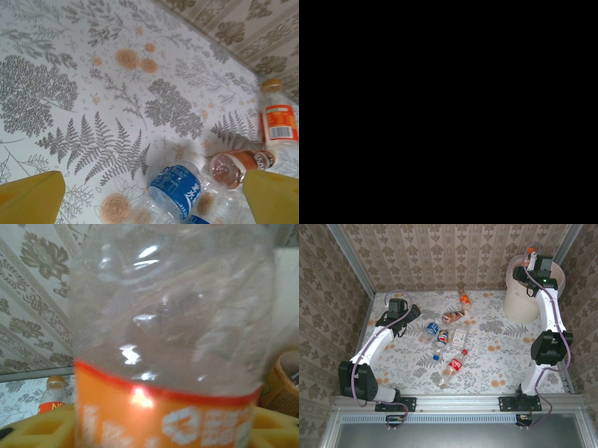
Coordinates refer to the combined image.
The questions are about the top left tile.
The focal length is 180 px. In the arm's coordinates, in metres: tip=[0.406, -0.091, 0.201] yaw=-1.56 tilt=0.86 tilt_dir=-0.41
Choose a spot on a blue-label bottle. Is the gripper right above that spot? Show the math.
Blue-label bottle: pixel (180, 186)
Spot straight below the gripper: (98, 174)
Error right in the picture ≈ 0.093 m
Error up in the picture ≈ -0.016 m
Picture right, in the arm's axes = (cos(yaw), sin(yaw)) = (cos(-1.56), sin(-1.56)) = (0.011, -1.000)
Picture up, in the arm's axes = (-sin(yaw), cos(yaw)) = (1.000, 0.011)
Move = error right · picture right + error up · picture up = 0.093 · (0.011, -1.000) + (-0.016) · (1.000, 0.011) = (-0.015, -0.093) m
Goal = tip + move = (0.406, -0.091) + (-0.015, -0.093) = (0.391, -0.184) m
Distance to move = √((-0.015)² + (-0.093)²) = 0.094 m
Lined up (within 0.02 m)? 0.094 ≥ 0.02, so no
